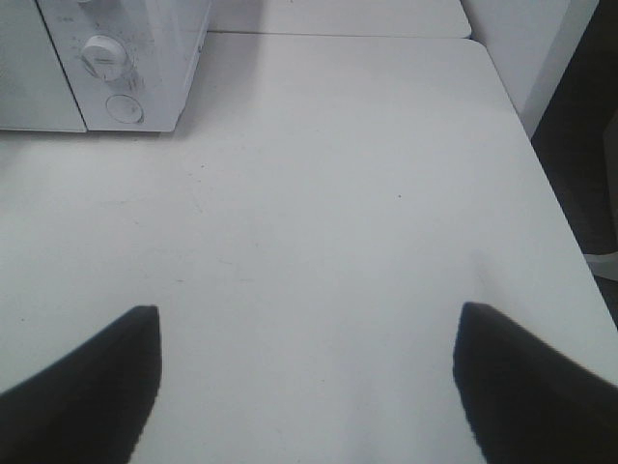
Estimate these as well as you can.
fingertip offset to the microwave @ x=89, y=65 (millimetres)	left by 192; up by 40; forward by 362
